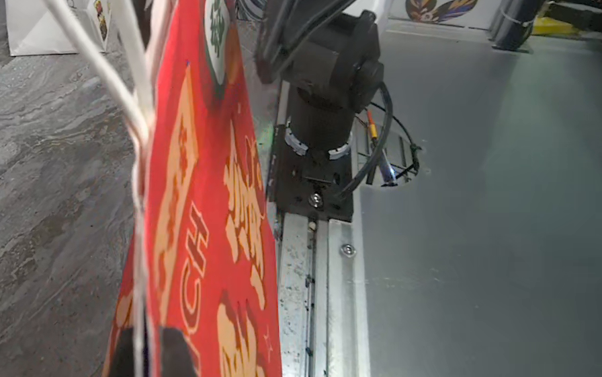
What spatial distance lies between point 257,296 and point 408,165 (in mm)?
372

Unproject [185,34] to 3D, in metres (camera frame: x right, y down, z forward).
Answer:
(-0.030, -0.039, 0.116)

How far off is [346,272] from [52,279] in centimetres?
25.4

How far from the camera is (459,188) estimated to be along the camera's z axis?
528 mm

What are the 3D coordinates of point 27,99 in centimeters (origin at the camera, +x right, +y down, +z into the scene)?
(-33.8, -9.9, 49.3)

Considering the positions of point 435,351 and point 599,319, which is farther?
point 599,319

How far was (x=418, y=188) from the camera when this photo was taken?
517 millimetres

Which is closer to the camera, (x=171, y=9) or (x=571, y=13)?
(x=171, y=9)

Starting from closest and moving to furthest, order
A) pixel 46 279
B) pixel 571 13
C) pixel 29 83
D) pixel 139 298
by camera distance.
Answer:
pixel 139 298, pixel 46 279, pixel 29 83, pixel 571 13

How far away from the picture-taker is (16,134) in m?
0.452

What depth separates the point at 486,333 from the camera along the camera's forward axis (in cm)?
43.0

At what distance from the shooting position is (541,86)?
26.45 inches

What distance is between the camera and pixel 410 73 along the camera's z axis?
0.651 metres

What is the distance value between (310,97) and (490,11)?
41.4 cm

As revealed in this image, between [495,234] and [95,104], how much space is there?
430mm

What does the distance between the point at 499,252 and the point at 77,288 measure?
370 mm

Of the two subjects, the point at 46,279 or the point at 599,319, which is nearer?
the point at 46,279

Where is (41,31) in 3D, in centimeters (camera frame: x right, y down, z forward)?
(-35.4, -20.0, 54.0)

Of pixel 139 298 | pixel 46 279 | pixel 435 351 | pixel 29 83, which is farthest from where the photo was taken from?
pixel 29 83

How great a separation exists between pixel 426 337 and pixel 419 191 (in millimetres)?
145

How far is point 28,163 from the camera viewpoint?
1.413ft

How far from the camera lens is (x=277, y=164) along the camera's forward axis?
498 millimetres

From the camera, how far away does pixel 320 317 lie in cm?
40.6
